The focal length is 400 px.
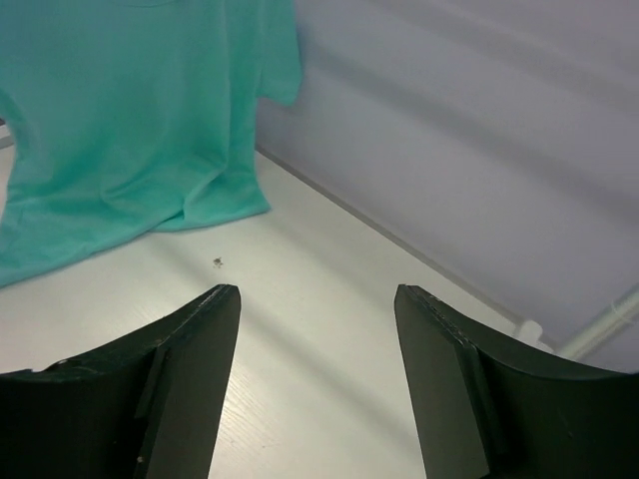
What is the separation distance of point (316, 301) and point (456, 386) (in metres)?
0.520

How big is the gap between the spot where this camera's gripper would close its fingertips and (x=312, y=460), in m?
0.381

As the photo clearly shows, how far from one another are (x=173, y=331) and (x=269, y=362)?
446 mm

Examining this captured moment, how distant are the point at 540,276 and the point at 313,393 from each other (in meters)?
0.407

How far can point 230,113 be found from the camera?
2.150 ft

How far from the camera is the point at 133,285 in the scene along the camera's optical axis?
0.548m

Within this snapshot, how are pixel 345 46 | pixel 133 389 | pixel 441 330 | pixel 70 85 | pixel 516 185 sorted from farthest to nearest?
pixel 345 46, pixel 516 185, pixel 70 85, pixel 441 330, pixel 133 389

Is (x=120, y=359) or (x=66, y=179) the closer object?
(x=120, y=359)

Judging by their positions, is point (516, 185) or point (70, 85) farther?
point (516, 185)

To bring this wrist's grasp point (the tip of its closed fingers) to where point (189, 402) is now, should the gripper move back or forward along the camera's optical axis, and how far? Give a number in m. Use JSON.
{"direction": "back", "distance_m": 0.054}

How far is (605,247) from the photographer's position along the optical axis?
1.792ft

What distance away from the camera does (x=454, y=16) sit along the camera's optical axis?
521mm

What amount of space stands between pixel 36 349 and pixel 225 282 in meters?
0.242

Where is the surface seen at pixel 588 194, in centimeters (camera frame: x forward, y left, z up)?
(52.7, -36.9, 5.9)

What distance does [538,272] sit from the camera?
623 mm

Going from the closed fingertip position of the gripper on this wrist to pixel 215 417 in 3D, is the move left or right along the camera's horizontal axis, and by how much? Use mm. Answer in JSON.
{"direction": "left", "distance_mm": 31}

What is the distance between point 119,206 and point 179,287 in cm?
17.5

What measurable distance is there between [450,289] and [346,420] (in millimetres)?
305

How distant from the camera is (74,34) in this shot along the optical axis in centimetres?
45.9

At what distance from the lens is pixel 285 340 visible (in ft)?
1.783

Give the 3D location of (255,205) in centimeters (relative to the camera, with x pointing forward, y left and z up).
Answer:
(70.3, 10.9, 5.9)

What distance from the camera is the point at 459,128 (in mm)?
590

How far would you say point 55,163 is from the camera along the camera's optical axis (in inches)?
22.03

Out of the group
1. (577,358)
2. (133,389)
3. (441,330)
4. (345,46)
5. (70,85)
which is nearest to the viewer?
(133,389)

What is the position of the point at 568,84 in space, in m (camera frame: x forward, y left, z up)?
(0.483, -0.314, 0.191)

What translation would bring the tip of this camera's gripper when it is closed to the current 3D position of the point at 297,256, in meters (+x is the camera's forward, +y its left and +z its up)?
(0.501, 0.031, -0.011)

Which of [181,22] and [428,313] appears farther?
[181,22]
